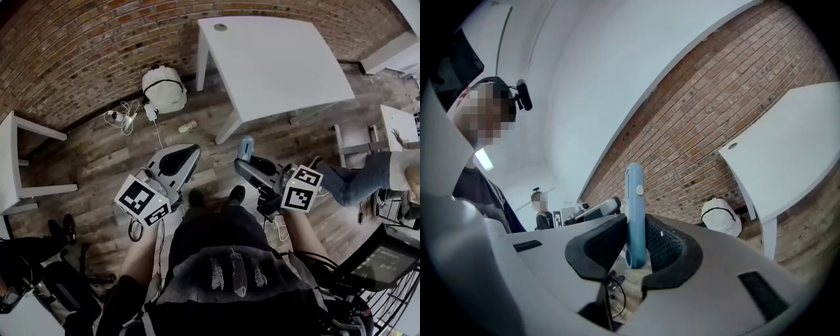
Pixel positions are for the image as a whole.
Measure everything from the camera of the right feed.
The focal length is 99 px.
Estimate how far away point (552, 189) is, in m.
2.244
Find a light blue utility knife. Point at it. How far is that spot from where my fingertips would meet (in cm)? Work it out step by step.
Where the fingertips would meet: pixel (627, 214), depth ≈ 10.7 cm
Light blue utility knife: pixel (634, 213), depth ≈ 10.1 cm
Ahead = object depth - fingertip depth = 10.1 - 10.7 = -0.6 cm
Right of the fingertips ≈ 0.9 cm
Down from the fingertips ≈ -0.4 cm
Distance = sqrt(ahead^2 + right^2 + down^2) = sqrt((-0.6)^2 + 0.9^2 + (-0.4)^2) = 1.2 cm
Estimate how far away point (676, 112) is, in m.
0.670
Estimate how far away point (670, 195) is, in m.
0.995
